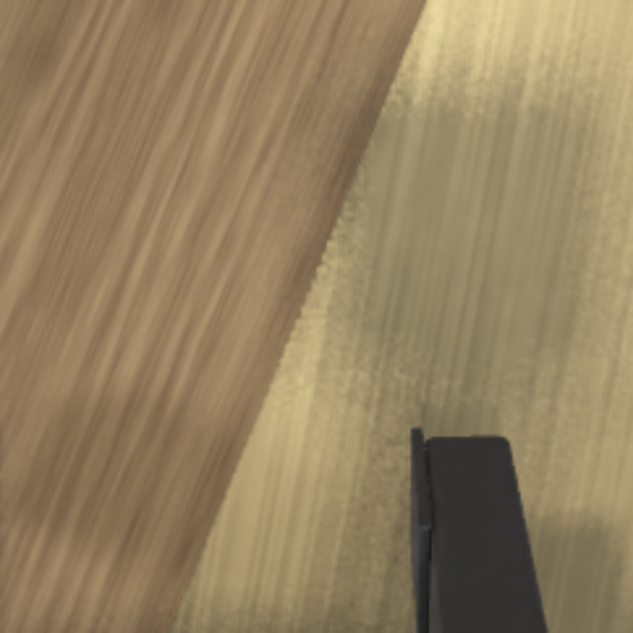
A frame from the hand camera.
<question>What distance is point [189, 147] from the camera at? (in millimetres) Digits only.</question>
<answer>140</answer>
<question>How far does point [189, 147] sit from point [493, 105]? (in millimetres) Digits only.</question>
<answer>41</answer>
<question>depth from camera for point [236, 553]
(in millimetres) Digits only.</question>
<answer>151</answer>
<question>how far between point [236, 553] and point [540, 519]
(in millimetres) Digits only.</question>
<answer>41</answer>
